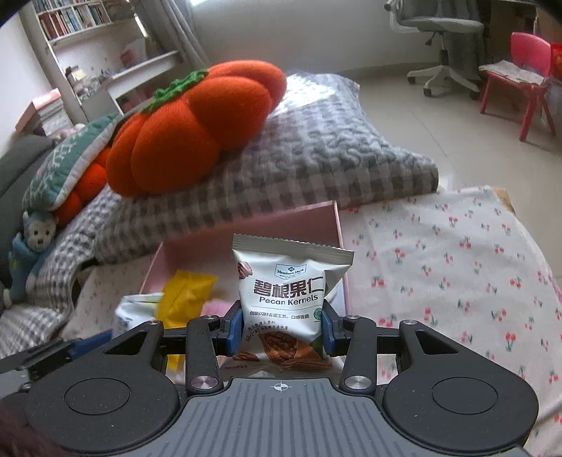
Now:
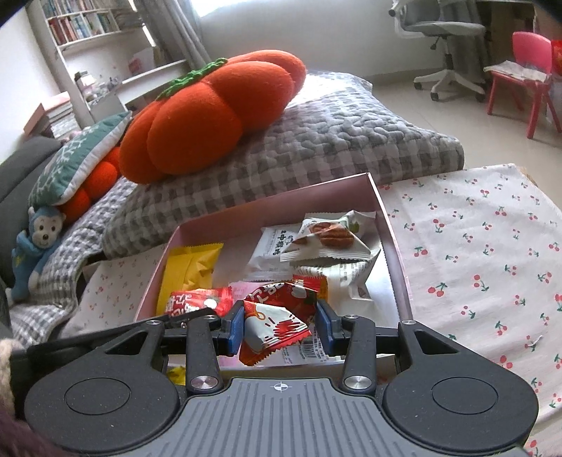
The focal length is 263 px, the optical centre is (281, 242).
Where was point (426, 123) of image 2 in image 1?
[417, 120]
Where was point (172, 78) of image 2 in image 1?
[163, 70]
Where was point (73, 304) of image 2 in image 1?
[69, 309]
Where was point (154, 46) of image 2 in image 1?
[146, 36]
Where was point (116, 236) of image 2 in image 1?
[106, 245]
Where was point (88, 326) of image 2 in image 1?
[84, 331]
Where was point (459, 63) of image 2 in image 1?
[455, 59]
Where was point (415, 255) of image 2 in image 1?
[372, 284]
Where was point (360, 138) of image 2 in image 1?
[333, 161]
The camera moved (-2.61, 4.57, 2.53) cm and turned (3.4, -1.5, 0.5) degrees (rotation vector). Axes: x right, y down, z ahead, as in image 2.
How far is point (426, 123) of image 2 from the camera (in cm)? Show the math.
In image 1: (417, 120)
Lens distortion: too large to triangulate
Depth ≈ 106.7 cm
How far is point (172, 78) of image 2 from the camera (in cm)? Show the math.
In image 1: (163, 70)
Lens distortion: too large to triangulate
Depth ≈ 143.2 cm
